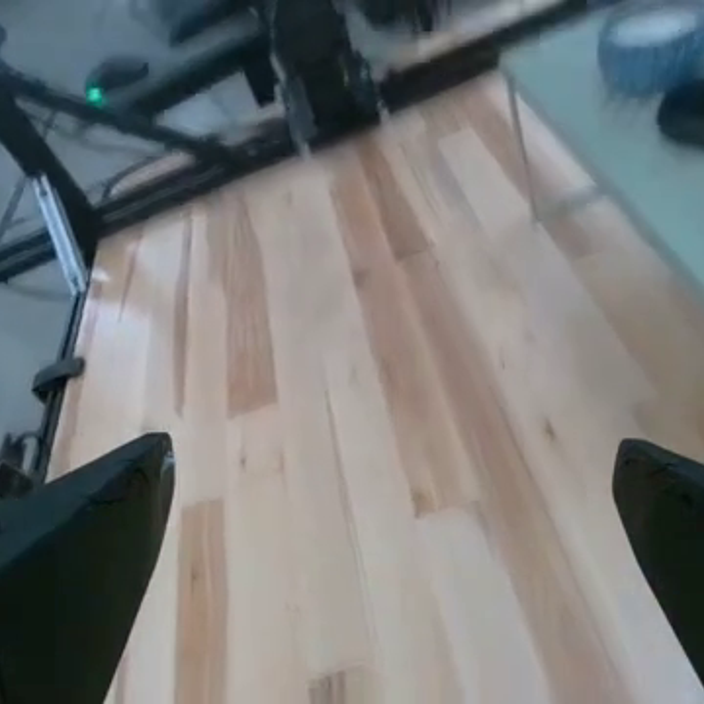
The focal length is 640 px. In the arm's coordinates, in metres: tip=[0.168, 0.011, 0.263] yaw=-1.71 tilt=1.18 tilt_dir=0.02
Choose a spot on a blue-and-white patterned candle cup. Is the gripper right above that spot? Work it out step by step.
Blue-and-white patterned candle cup: pixel (656, 42)
Going straight down, the gripper lands: below the picture
Offset right in the picture ≈ 0.141 m
Offset up in the picture ≈ 0.298 m
Picture right, in the arm's axes = (cos(yaw), sin(yaw)) = (cos(-1.71), sin(-1.71)) = (-0.139, -0.990)
Picture up, in the arm's axes = (-sin(yaw), cos(yaw)) = (0.990, -0.139)
Move = offset right × picture right + offset up × picture up = 0.141 × (-0.139, -0.990) + 0.298 × (0.990, -0.139) = (0.275, -0.181) m
New position = tip + move = (0.168, 0.011) + (0.275, -0.181) = (0.443, -0.170) m
Distance to move = √(0.275² + (-0.181)²) = 0.329 m
Lined up (within 0.02 m)? 0.329 ≥ 0.02, so no
